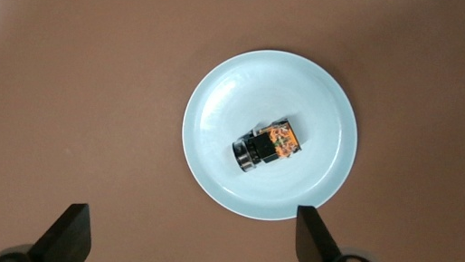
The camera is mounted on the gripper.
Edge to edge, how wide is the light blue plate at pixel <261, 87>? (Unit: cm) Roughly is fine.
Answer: ~19 cm
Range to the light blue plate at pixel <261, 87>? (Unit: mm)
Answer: ~384 mm
